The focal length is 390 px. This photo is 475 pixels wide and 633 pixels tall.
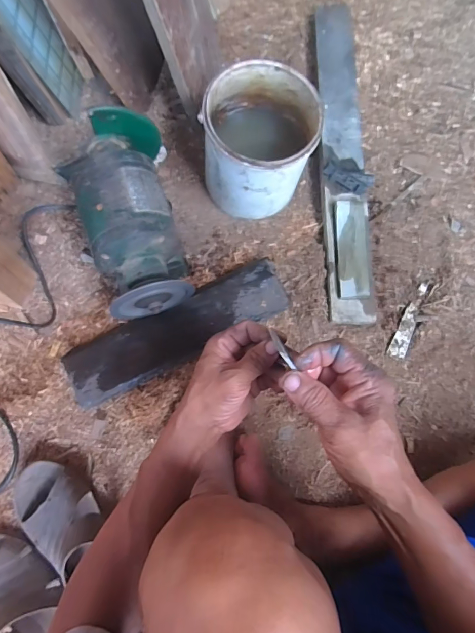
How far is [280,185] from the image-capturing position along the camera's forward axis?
62.0cm

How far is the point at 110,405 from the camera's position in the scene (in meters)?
0.65

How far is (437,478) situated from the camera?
1.824ft

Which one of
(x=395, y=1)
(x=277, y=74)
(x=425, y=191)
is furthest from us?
(x=395, y=1)

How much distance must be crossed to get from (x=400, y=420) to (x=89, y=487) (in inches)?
20.57

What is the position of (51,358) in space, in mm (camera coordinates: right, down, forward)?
(-315, 71, 655)

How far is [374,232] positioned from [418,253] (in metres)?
0.09

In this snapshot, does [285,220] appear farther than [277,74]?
Yes

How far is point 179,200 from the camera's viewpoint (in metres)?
0.73

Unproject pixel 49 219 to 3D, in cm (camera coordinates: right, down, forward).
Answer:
(-34.3, -17.8, 70.6)

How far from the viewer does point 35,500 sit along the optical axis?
2.008ft

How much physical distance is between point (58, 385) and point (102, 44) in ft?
1.84

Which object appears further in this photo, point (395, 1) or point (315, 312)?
point (395, 1)

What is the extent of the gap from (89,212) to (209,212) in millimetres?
258

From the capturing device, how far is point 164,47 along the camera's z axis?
599 mm

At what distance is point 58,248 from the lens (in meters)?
0.69

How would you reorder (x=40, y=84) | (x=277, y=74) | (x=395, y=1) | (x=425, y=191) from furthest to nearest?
(x=395, y=1)
(x=425, y=191)
(x=40, y=84)
(x=277, y=74)

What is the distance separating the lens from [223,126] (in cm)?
68.9

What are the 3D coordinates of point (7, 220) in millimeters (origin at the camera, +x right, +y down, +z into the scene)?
(-429, -179, 723)

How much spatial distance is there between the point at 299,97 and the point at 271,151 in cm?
12.0

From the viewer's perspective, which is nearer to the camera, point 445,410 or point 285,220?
point 445,410

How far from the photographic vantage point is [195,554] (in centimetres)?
22.9

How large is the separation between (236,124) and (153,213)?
28.0cm
